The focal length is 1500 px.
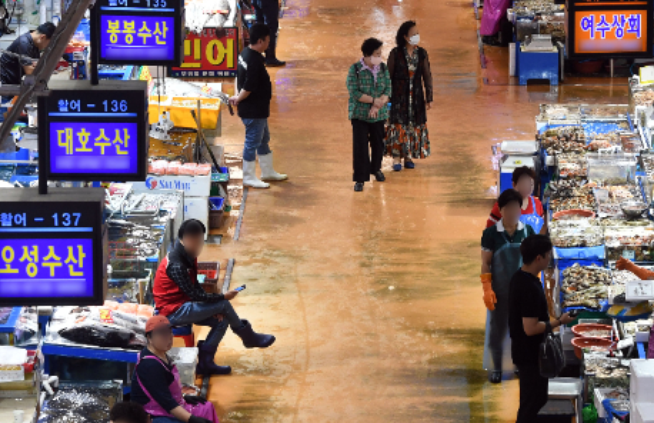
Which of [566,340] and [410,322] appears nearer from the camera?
[566,340]

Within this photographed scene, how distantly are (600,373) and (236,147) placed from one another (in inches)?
322

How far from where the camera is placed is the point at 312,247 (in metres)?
14.4

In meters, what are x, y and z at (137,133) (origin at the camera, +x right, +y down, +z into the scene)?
(-1.29, -0.53, 10.28)

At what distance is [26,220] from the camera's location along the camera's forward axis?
8568mm

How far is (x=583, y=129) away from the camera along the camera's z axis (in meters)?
14.3

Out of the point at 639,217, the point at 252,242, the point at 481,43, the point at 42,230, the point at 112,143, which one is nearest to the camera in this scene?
the point at 42,230

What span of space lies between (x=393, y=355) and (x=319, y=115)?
6.68m

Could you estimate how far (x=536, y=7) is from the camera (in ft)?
65.2

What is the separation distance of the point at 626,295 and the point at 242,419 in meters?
2.92

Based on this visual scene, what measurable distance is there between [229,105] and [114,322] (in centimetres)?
579

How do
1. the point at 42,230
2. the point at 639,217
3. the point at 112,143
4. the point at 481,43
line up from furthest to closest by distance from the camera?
the point at 481,43, the point at 639,217, the point at 112,143, the point at 42,230

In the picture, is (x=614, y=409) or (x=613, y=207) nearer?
(x=614, y=409)

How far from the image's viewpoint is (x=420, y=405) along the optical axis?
441 inches

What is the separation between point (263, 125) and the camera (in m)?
15.7

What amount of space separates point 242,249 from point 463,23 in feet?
29.2

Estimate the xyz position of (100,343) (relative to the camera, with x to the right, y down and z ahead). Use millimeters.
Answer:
(-1543, 901, 10305)

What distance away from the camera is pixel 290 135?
17.6 metres

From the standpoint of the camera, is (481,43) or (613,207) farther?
(481,43)

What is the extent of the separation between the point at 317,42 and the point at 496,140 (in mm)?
4802

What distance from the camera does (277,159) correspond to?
55.3 feet

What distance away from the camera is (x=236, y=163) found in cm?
1664

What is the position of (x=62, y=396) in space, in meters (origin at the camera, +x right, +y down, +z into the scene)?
(-1.73, 1.21, 9.89)
